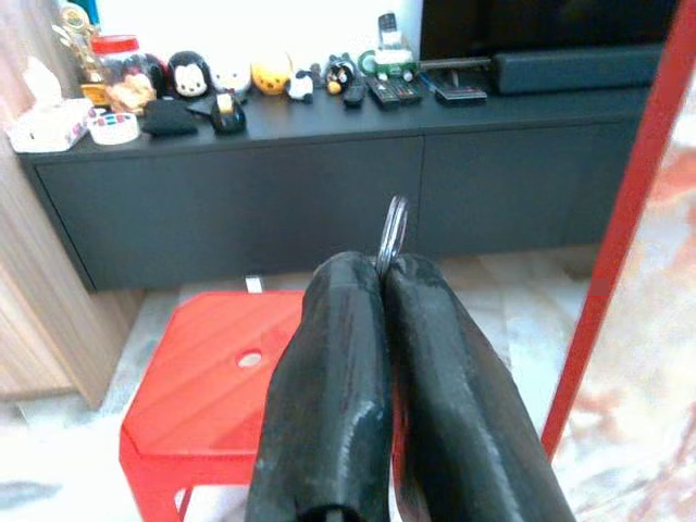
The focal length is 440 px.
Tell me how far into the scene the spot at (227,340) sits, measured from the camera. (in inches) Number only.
23.5

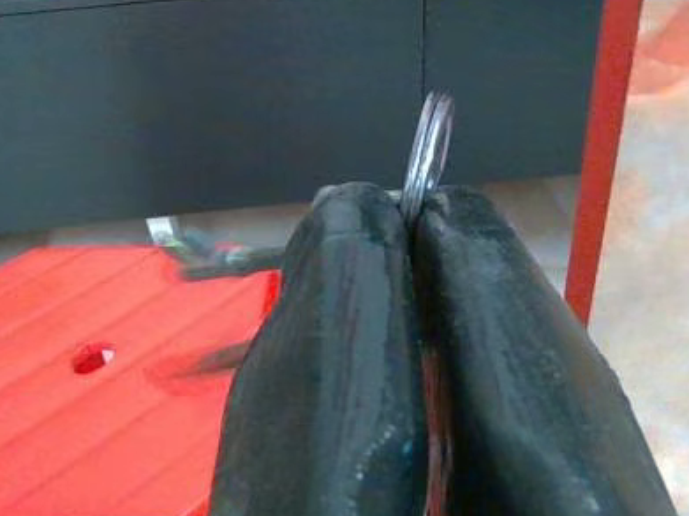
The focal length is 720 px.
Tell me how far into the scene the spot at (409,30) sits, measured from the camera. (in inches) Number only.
34.2

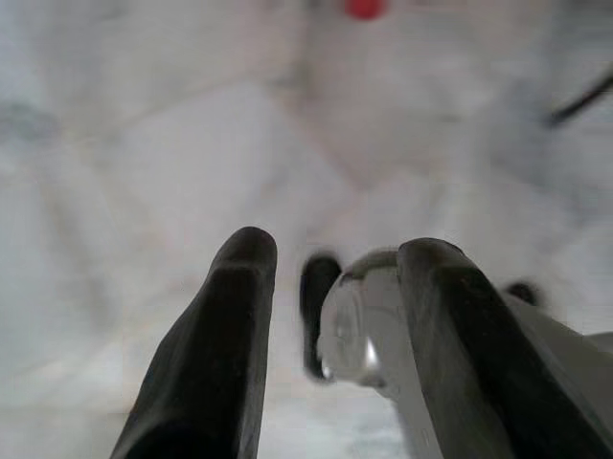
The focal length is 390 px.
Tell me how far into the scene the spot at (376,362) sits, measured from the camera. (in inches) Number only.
8.8

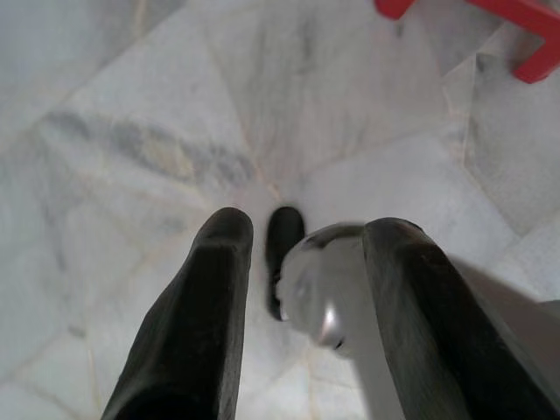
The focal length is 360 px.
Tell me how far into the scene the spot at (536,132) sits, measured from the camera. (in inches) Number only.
25.7

